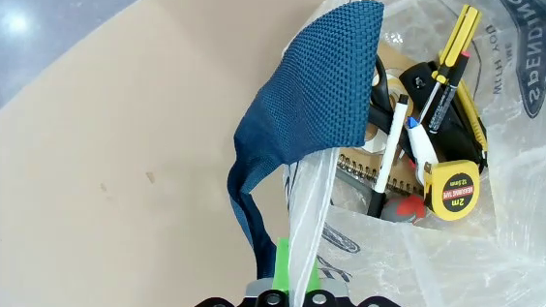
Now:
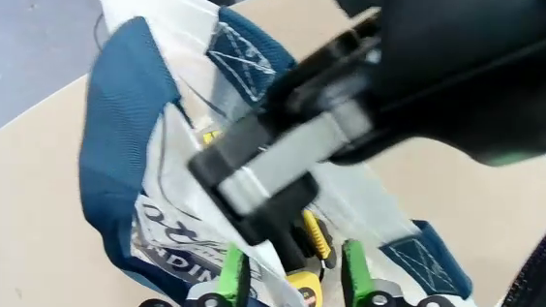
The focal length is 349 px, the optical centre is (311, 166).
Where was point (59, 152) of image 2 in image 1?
[201, 20]
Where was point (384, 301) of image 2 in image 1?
on the gripper
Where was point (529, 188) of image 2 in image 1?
out of view
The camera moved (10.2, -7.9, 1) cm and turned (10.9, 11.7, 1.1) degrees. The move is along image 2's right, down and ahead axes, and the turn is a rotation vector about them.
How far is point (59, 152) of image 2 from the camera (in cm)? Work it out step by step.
Same point in image 1: (201, 20)
Lens distortion: too large to triangulate
Depth by eye ≈ 35.1 cm
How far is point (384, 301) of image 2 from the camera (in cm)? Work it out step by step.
Same point in image 1: it moves with the camera, so can't triangulate
Depth by eye ≈ 10.3 cm
